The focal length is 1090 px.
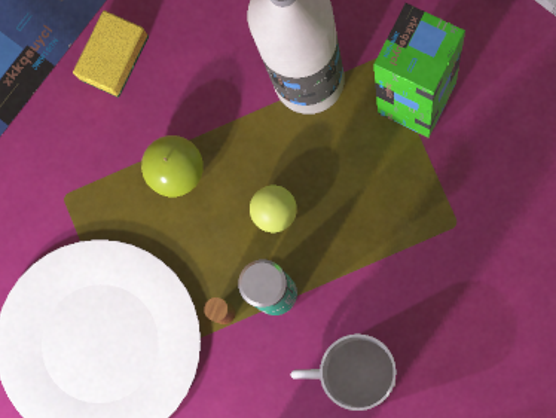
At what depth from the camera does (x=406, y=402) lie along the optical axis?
1.290 metres

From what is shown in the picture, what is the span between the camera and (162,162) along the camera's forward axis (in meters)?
1.302

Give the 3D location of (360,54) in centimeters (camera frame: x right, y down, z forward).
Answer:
(10.3, -19.2, 136.8)

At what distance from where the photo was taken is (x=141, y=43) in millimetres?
1389

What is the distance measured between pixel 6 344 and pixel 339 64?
1.729 ft

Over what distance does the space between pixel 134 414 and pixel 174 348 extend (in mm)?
92

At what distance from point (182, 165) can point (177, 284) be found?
145mm

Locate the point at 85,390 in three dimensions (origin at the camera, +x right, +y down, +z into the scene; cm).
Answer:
(-23.5, 22.2, 133.2)

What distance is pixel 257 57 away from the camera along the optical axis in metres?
1.383

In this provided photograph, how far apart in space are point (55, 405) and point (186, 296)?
20.7 cm

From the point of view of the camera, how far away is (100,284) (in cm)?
135.2

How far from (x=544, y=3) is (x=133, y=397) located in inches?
27.43

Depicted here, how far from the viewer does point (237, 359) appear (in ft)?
4.337

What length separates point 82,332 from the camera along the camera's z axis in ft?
4.412

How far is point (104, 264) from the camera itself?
134.9 cm

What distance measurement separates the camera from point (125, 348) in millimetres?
1335

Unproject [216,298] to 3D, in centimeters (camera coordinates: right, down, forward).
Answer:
(-7.2, 10.4, 127.5)
